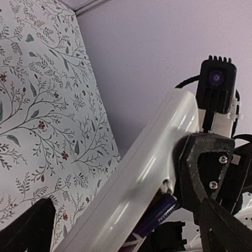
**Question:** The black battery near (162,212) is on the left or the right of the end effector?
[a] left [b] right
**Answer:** [b]

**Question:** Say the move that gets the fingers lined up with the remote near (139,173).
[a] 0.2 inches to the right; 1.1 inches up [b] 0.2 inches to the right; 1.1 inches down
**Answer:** [a]

